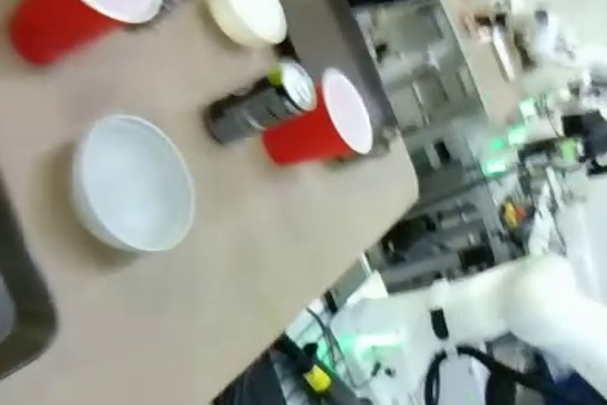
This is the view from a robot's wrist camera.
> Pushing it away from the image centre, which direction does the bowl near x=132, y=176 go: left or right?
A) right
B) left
B)
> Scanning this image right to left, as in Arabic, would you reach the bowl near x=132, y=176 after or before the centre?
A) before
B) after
B)
